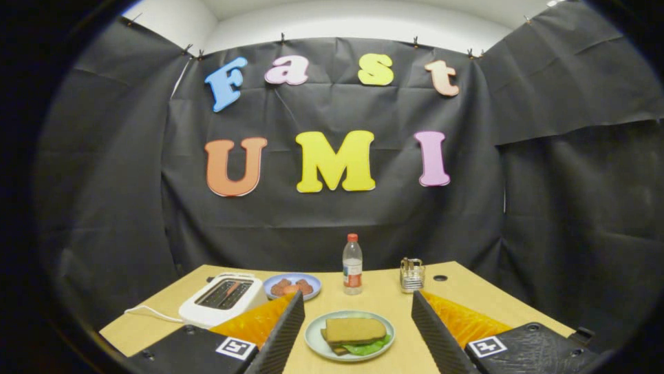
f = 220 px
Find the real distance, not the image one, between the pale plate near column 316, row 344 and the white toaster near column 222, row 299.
In the real scene, the pale plate near column 316, row 344 and the white toaster near column 222, row 299 are separated by 229 mm, point to point.
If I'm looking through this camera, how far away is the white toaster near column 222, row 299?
The white toaster near column 222, row 299 is at a depth of 325 mm.
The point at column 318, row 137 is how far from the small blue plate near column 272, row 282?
A straight line from the small blue plate near column 272, row 282 to the point at column 318, row 137 would be 740 mm long.
